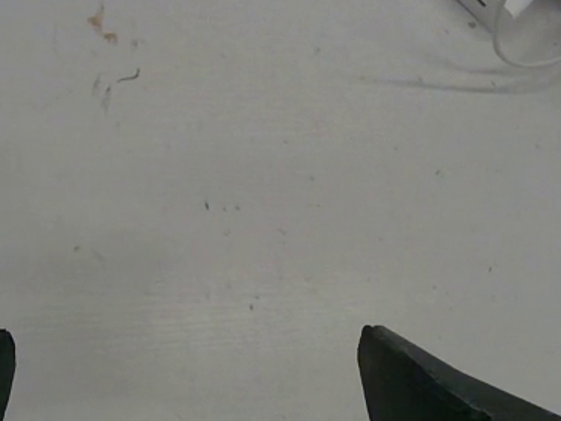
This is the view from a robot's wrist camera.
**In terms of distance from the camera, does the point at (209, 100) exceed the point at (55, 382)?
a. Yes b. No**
a

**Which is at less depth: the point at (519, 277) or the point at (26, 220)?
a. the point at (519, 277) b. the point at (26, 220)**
b

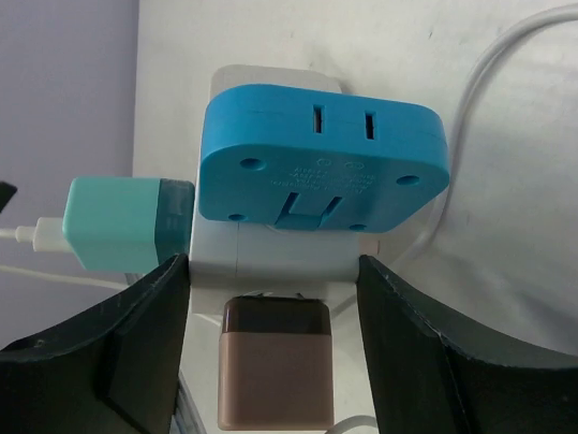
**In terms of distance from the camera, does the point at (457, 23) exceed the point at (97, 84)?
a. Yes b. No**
b

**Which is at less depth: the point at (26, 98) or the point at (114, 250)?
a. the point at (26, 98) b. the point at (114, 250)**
b

